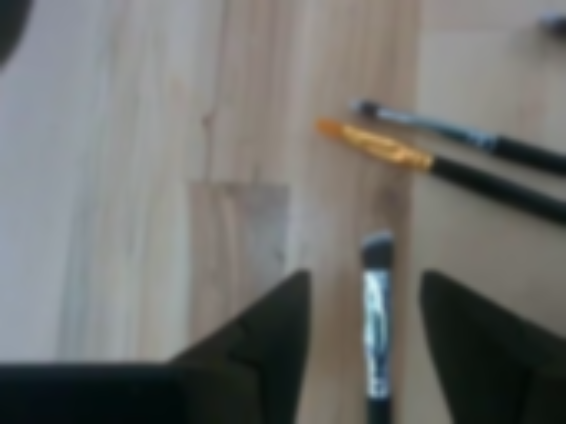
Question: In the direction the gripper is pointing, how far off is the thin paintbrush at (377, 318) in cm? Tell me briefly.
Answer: 1.3 centimeters from the fingertips.

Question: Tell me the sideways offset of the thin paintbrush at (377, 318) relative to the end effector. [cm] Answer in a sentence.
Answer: It comes to 0.3 centimeters right.

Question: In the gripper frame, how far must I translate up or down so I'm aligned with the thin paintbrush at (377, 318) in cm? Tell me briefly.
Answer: 2.2 centimeters down relative to the gripper axis.

